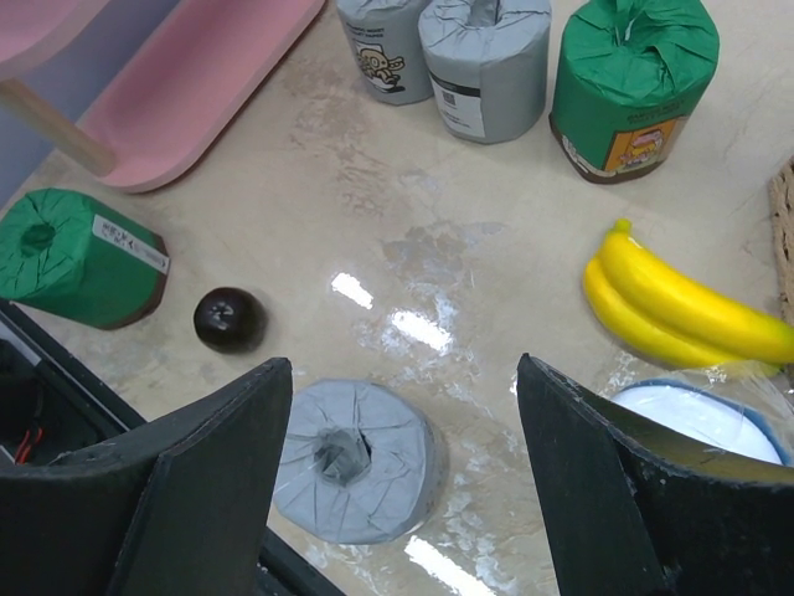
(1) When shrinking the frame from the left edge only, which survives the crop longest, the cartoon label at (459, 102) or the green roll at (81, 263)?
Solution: the cartoon label
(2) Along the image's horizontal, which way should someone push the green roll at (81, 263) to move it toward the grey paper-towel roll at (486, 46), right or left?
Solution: right
